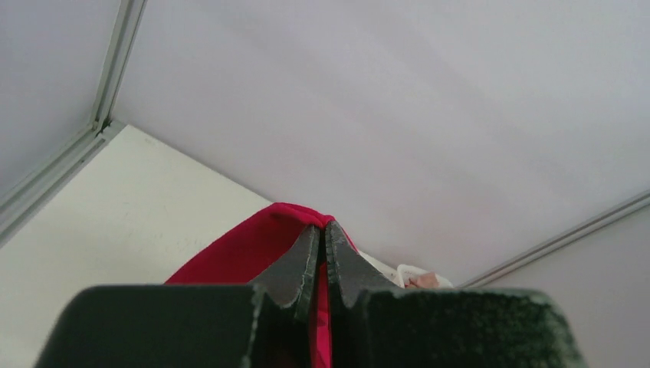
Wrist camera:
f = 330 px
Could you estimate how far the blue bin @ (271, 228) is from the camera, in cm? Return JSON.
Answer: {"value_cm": null}
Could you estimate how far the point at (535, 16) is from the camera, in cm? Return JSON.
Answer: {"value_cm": 60.6}
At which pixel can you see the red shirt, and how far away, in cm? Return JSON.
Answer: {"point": [244, 250], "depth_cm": 16.2}
